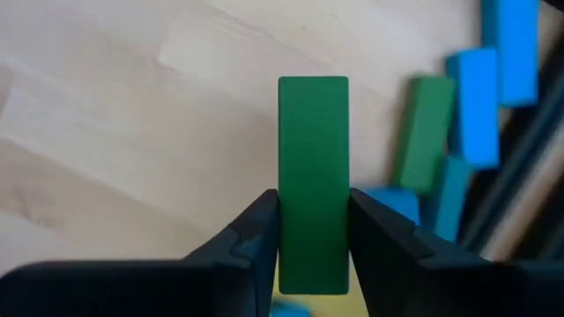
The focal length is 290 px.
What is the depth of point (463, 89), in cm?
17.8
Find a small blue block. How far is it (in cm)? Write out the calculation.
Location: (471, 65)
Edge pixels: (471, 50), (474, 168)
Size in pixels = sqrt((474 - 471)^2 + (168 - 50)^2) = 118 px
Actual size: about 7.4 cm
Distance from the camera = focal length * actual size / size in pixels = 290 * 7.4 / 118 = 18.2 cm
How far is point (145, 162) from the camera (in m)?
0.196
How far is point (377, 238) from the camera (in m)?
0.075
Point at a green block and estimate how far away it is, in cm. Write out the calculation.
Location: (312, 96)
Edge pixels: (314, 77), (314, 293)
Size in pixels = 293 - 77 = 216 px
Actual size: about 7.2 cm
Distance from the camera = focal length * actual size / size in pixels = 290 * 7.2 / 216 = 9.7 cm
